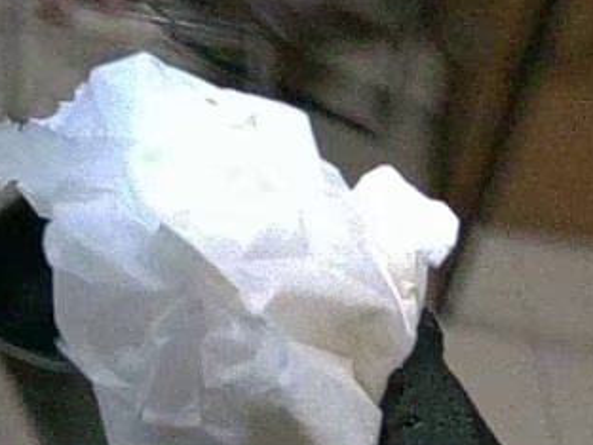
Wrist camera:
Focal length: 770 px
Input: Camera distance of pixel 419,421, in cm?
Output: roughly 6.3 cm
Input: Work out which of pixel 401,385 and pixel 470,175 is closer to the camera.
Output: pixel 401,385
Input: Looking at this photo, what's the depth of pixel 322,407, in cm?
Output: roughly 6.1 cm
